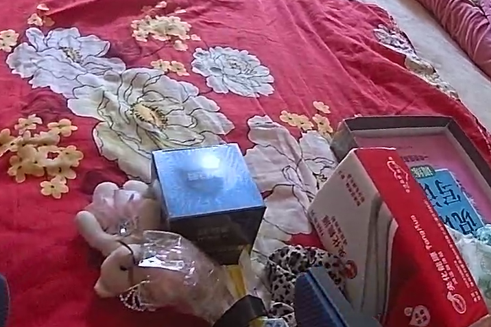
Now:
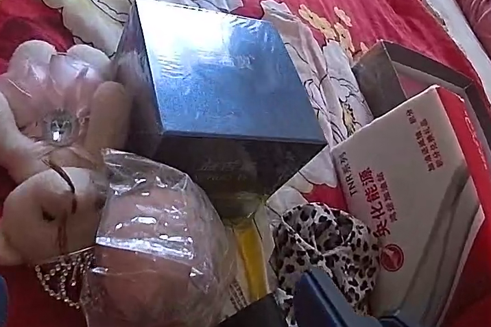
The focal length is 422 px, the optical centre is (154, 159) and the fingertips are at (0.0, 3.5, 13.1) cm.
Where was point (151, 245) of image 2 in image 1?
[164, 266]
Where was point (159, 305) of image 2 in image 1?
[172, 293]
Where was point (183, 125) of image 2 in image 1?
[181, 213]
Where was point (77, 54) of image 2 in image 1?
[129, 186]
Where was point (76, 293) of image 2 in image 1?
[139, 303]
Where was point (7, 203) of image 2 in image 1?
[102, 267]
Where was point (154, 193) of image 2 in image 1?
[164, 245]
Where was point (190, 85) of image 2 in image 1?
[183, 193]
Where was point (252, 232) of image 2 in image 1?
[239, 264]
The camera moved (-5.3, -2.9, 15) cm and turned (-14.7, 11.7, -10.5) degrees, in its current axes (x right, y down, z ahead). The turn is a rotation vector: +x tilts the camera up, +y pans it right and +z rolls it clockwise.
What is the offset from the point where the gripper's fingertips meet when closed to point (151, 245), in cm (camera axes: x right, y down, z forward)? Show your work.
In image 1: (164, 266)
Lens distortion: small
With the camera's turn undone = (164, 266) rotated by (14.7, -11.7, 10.5) degrees = (68, 149)
Disparity in y = 149 - 245 = -96 px
Pixels from centre = 149 - 159 = -10 px
Depth = (focal length · move down - pixels from centre · move ahead) / disparity = (422 · (-2.9) - (-10) · 15) / (-96) = (-1223.8 - (-150)) / (-96) = -1073.8 / (-96) = 11.2 cm
Right of the camera = (x - centre x) · depth / focal length = (151 - 154) · 11.2 / 422 = -0.1 cm
Down from the camera = (y - centre y) · depth / focal length = (245 - 159) · 11.2 / 422 = 2.3 cm
Offset = (right, down, depth) - fingertips = (-0.1, 2.3, 11.2) - (0.0, 3.5, 13.1) = (-0.1, -1.2, -1.9) cm
Between the fingers? maybe
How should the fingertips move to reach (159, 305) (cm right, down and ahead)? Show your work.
In image 1: (172, 293)
Lens distortion: small
With the camera's turn undone = (172, 293) rotated by (14.7, -11.7, 10.5) degrees = (72, 175)
Disparity in y = 175 - 305 = -130 px
Pixels from centre = 175 - 159 = 16 px
Depth = (focal length · move down - pixels from centre · move ahead) / disparity = (422 · (-2.9) - 16 · 15) / (-130) = (-1223.8 - 240) / (-130) = -1463.8 / (-130) = 11.3 cm
Right of the camera = (x - centre x) · depth / focal length = (159 - 154) · 11.3 / 422 = 0.1 cm
Down from the camera = (y - centre y) · depth / focal length = (305 - 159) · 11.3 / 422 = 3.9 cm
Offset = (right, down, depth) - fingertips = (0.1, 3.9, 11.3) - (0.0, 3.5, 13.1) = (0.1, 0.4, -1.8) cm
Between the fingers? yes
